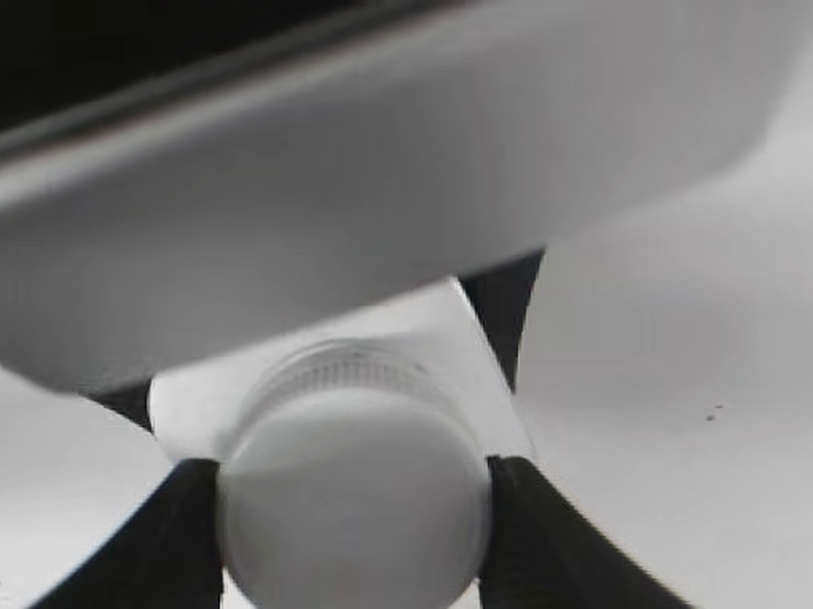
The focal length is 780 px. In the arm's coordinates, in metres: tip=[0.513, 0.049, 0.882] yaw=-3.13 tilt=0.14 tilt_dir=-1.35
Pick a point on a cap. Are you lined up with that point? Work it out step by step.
Cap: at (351, 518)
Where the gripper would land: (354, 517)
Gap right in the image ≈ -0.001 m
Gap up in the image ≈ 0.006 m
Image right, in the arm's axes = (cos(yaw), sin(yaw)) = (cos(-3.13), sin(-3.13)) = (-1.000, -0.012)
Image up, in the arm's axes = (-sin(yaw), cos(yaw)) = (0.012, -1.000)
Move = gap right * image right + gap up * image up = -0.001 * (-1.000, -0.012) + 0.006 * (0.012, -1.000) = (0.001, -0.006) m
New position = tip + move = (0.513, 0.049) + (0.001, -0.006) = (0.514, 0.043) m
Distance to move = sqrt(0.001^2 + (-0.006)^2) = 0.006 m
Lined up (within 0.02 m)? 0.006 < 0.02, so yes
